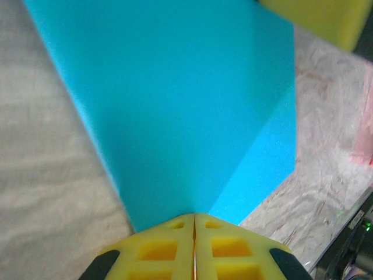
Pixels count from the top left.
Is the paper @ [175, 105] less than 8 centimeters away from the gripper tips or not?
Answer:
yes
